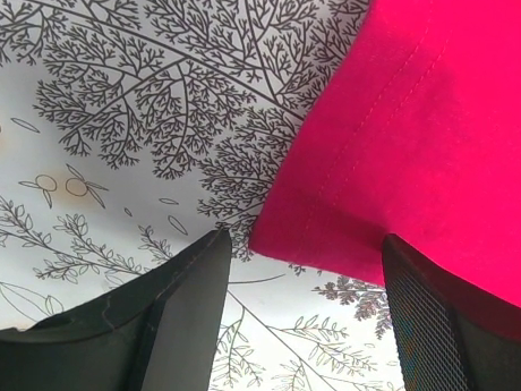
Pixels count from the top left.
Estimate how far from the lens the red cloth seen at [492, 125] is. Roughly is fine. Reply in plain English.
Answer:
Maybe 5 inches.
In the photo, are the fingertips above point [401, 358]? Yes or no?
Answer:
Yes.
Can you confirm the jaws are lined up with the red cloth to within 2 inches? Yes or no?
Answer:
No
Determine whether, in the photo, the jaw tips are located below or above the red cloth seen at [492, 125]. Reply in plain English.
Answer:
In the photo, the jaw tips are below the red cloth seen at [492, 125].
